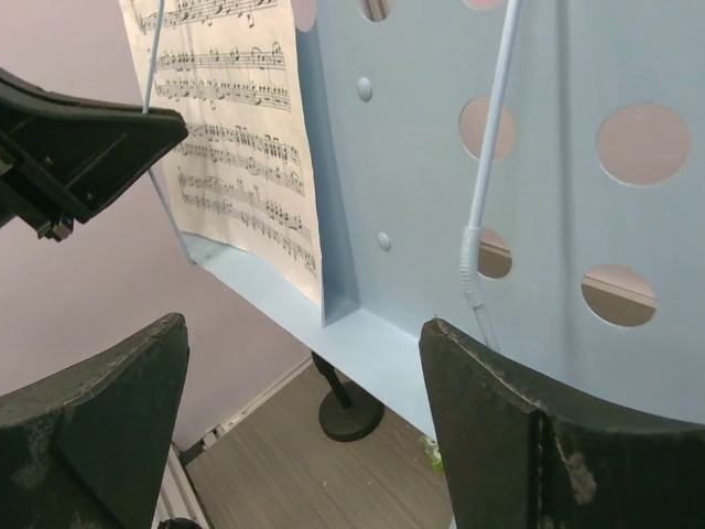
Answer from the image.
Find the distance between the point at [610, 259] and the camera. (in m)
Roughly 0.143 m.
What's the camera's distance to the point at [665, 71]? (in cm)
Estimated at 11.3 cm.
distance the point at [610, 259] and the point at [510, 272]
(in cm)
It comes to 3.6 cm.
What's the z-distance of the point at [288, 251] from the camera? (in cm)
It's about 26.9 cm away.
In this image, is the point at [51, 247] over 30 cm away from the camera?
Yes
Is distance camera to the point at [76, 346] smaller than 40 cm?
No
